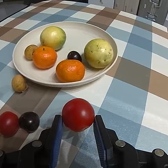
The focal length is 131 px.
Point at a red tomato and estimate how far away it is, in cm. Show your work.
Location: (77, 114)
Opposite edges: (69, 100), (85, 129)
Size in the image = sqrt((85 - 69)^2 + (129 - 100)^2) = 33 px
True size ≈ 3.1 cm
Depth = focal length * true size / size in the image = 131 * 3.1 / 33 = 12.3 cm
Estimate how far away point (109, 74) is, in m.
0.22
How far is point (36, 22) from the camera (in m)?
0.36
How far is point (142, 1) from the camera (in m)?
1.22
